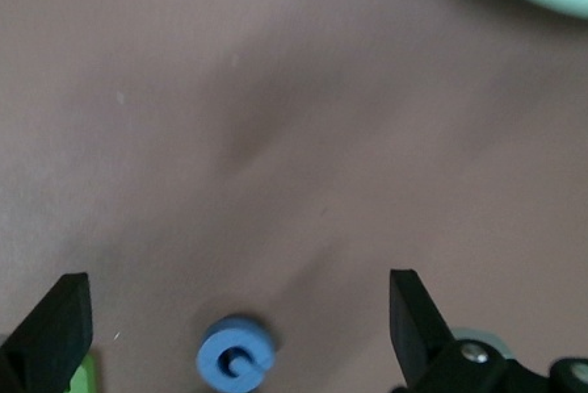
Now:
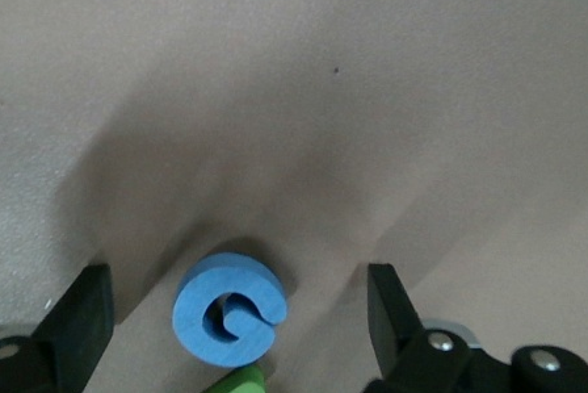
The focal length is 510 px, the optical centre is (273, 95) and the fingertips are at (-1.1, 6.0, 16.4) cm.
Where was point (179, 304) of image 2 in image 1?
[203, 349]
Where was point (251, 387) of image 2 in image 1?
out of view
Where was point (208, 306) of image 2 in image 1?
[221, 353]
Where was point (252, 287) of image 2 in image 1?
[252, 344]
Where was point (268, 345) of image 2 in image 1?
[257, 383]
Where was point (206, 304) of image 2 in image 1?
[220, 352]
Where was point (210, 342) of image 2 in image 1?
[220, 376]
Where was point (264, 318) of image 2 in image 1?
[257, 365]
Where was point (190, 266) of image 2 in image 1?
[213, 324]
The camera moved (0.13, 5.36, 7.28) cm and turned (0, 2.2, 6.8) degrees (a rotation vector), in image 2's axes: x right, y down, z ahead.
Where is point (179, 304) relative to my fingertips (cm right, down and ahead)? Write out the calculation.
In image 1: (203, 349)
Lens distortion: small
Corrected for the turn = (203, 349) rotated by (0, -2.2, -6.8) degrees = (214, 358)
Disparity in y = 358 − 304 = 54 px
Pixels from centre = 358 − 95 = 263 px
Depth = (focal length × move down − pixels from centre × move ahead) ÷ disparity = (510 × 5.36 − 263 × 7.28) ÷ 54 = (2733.6 − 1914.64) ÷ 54 = 818.96 ÷ 54 = 15.2 cm
Right of the camera = (x − centre x) × depth ÷ focal length = (179 − 273) × 15.2 ÷ 510 = -2.8 cm
Down from the camera = (y − centre y) × depth ÷ focal length = (304 − 95) × 15.2 ÷ 510 = 6.2 cm
Offset = (right, down, depth) − fingertips = (-2.8, 6.2, 15.2) − (-1.1, 6.0, 16.4) = (-1.7, 0.2, -1.2) cm
Between the fingers? yes
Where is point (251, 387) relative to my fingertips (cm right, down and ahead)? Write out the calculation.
In image 1: out of view, so can't triangulate
Depth ≈ 15.0 cm
Right of the camera = (x − centre x) × depth ÷ focal length = (251 − 273) × 15.0 ÷ 510 = -0.6 cm
Down from the camera = (y − centre y) × depth ÷ focal length = (387 − 95) × 15.0 ÷ 510 = 8.6 cm
Offset = (right, down, depth) − fingertips = (-0.6, 8.6, 15.0) − (-1.1, 6.0, 16.4) = (0.5, 2.6, -1.4) cm
Between the fingers? no
